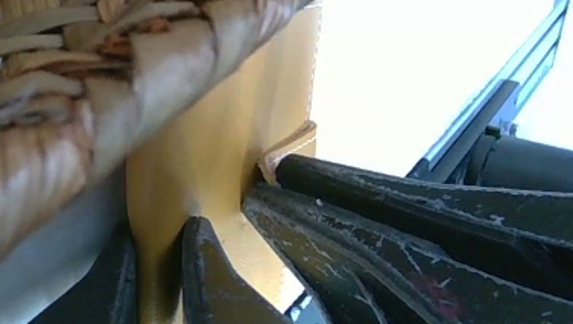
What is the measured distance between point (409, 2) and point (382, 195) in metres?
0.159

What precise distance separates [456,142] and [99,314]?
1.154 feet

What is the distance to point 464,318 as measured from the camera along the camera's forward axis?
116mm

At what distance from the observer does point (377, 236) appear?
0.138 m

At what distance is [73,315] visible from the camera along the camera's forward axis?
0.089 meters

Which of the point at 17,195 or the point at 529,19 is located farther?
the point at 529,19

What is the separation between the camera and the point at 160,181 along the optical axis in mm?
134

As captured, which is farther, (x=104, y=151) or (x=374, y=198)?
(x=374, y=198)

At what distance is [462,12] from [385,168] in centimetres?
10.4

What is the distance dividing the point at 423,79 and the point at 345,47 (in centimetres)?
10.9

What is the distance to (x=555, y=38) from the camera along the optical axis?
67.8 centimetres

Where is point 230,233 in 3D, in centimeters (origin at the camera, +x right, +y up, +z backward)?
(-1.4, -1.8, -16.2)

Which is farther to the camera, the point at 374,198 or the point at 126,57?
the point at 374,198

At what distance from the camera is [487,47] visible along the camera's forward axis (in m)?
0.438

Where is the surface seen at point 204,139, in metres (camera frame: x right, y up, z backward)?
(-0.018, 0.005, -0.142)

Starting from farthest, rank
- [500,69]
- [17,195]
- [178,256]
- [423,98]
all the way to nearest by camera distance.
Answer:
[500,69]
[423,98]
[178,256]
[17,195]

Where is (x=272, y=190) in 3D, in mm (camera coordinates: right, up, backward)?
(-4, -7, -162)

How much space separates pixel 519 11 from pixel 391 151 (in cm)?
23.7

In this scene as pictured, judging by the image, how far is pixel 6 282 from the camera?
0.114 m

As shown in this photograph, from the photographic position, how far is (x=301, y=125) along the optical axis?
7.22 inches

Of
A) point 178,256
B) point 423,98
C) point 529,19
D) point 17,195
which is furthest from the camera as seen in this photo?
point 529,19

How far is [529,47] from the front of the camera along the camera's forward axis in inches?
22.93

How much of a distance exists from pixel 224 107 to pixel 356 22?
10.4cm
